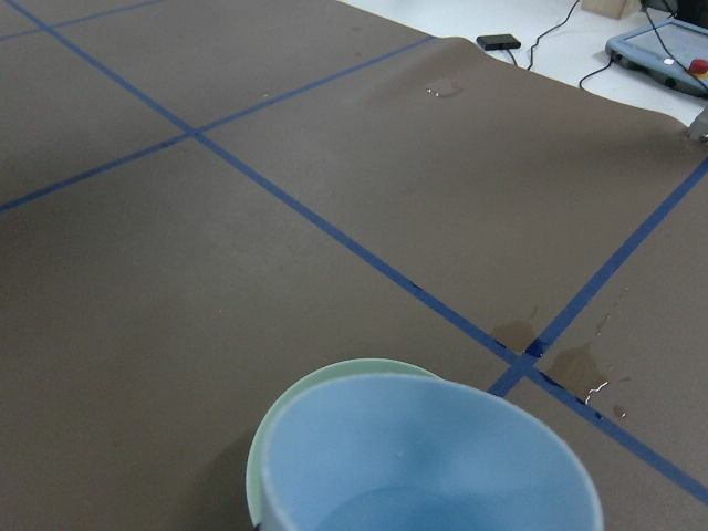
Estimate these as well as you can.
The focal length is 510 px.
Which would the camera see as farther away: the surface at (601, 77) or the surface at (351, 94)?
The surface at (601, 77), I'd say.
depth from camera for the surface at (242, 82)
Around 62cm.
Does the surface at (695, 478) appear deeper in the image than the surface at (231, 287)?
no
What's the range from the camera to the surface at (84, 270)?
About 39cm.
Range to the surface at (165, 269)?
I'd say 39cm.
If you stretched a string from the surface at (601, 77) straight to the surface at (165, 269), how long would it be?
Around 81cm.
